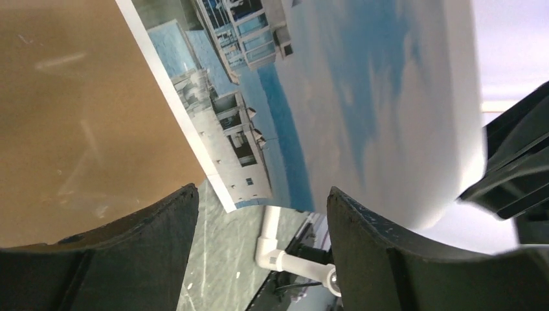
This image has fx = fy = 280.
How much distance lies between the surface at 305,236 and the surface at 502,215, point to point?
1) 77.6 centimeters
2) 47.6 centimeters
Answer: 2
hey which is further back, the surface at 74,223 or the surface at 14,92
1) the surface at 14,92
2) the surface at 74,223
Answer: 2
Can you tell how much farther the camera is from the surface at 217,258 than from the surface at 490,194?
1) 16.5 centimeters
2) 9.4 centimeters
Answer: 1
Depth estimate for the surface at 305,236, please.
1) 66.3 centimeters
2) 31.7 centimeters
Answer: 1
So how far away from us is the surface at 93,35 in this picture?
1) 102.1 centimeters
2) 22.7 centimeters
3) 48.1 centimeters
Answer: 2
